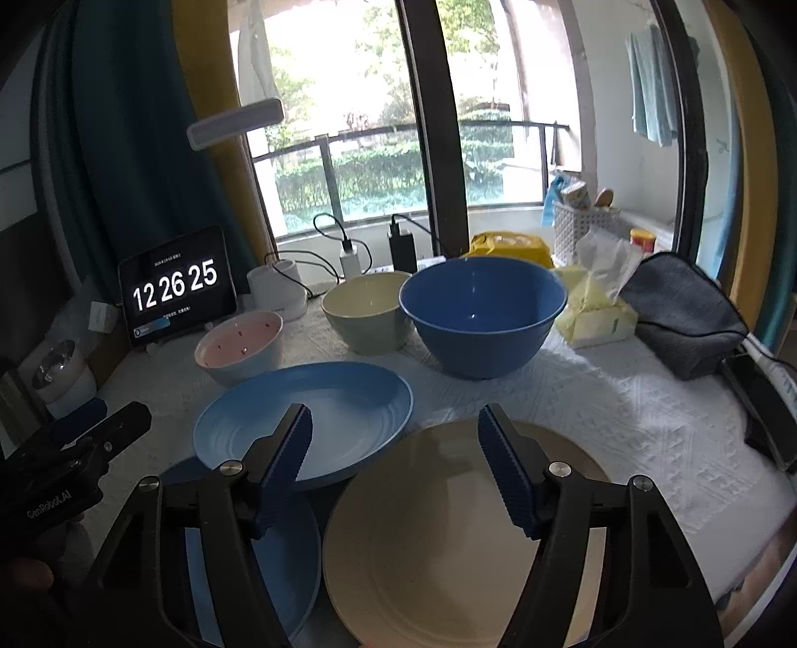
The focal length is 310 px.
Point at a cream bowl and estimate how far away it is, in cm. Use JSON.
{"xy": [369, 298], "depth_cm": 41.0}
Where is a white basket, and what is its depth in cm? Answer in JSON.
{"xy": [571, 224], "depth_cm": 41.4}
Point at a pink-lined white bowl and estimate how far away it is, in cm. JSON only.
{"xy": [250, 334], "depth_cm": 38.3}
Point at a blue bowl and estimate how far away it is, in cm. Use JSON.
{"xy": [482, 313], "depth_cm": 36.1}
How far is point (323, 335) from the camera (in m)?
0.42
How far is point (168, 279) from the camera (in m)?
0.45
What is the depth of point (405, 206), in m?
1.98
